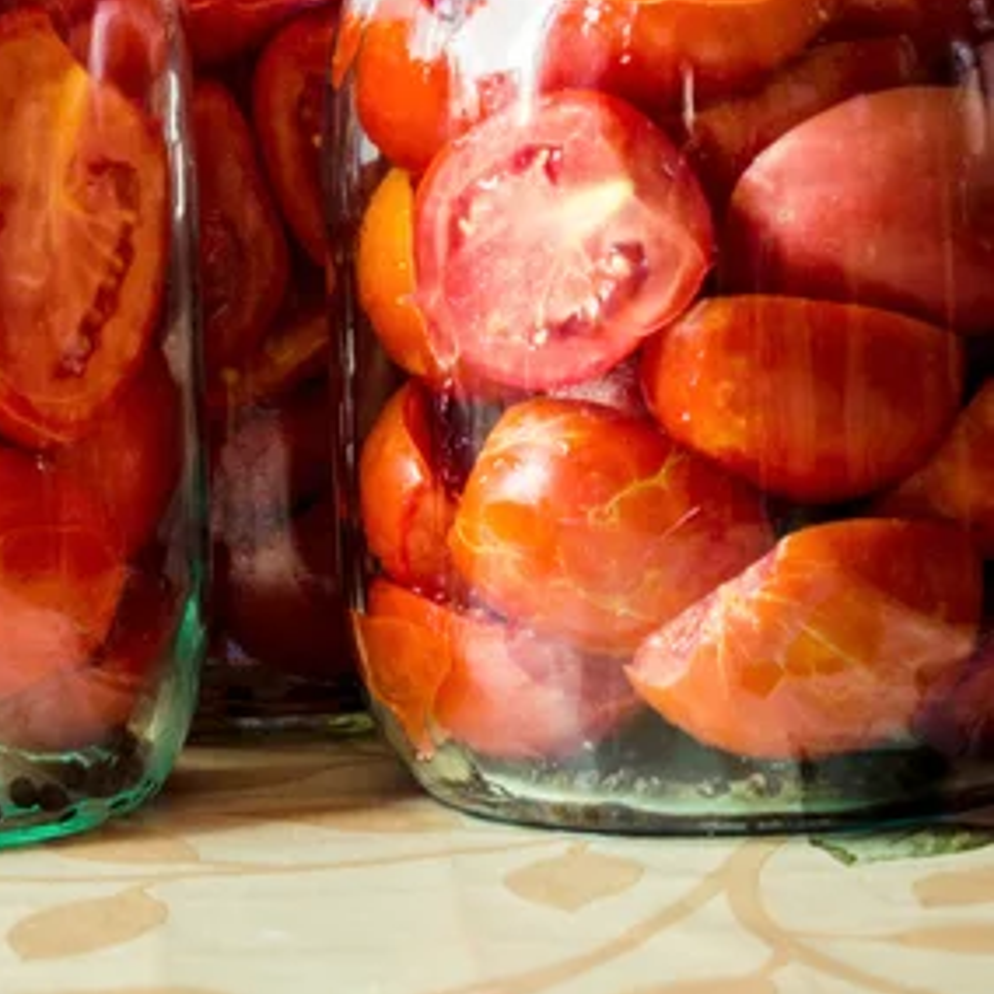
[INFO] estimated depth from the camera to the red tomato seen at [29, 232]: 68.8 cm
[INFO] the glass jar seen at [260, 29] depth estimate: 75.4 cm
